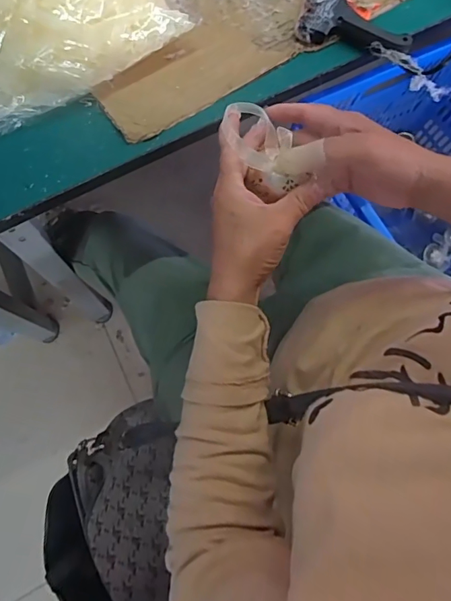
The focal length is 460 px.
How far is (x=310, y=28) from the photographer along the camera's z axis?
42.1cm

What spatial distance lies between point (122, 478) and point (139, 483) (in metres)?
0.02

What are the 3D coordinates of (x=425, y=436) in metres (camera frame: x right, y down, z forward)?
(0.085, 0.052, 0.239)

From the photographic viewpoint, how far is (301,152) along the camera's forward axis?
1.112ft

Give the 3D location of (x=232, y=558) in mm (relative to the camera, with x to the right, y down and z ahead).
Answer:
(-2, 134, 302)

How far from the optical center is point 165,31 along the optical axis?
383 mm

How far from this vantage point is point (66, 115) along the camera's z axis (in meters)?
0.40

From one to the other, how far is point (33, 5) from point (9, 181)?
0.526 ft

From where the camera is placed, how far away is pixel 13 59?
35.0 centimetres

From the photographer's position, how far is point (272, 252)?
35.1 centimetres

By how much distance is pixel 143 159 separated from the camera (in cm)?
40.4

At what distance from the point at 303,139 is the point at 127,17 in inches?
7.78

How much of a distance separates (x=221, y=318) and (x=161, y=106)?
8.50 inches

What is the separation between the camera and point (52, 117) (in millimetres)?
398

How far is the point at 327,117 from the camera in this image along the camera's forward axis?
1.191 feet

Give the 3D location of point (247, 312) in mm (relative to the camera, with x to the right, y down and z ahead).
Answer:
(12, 0, 356)
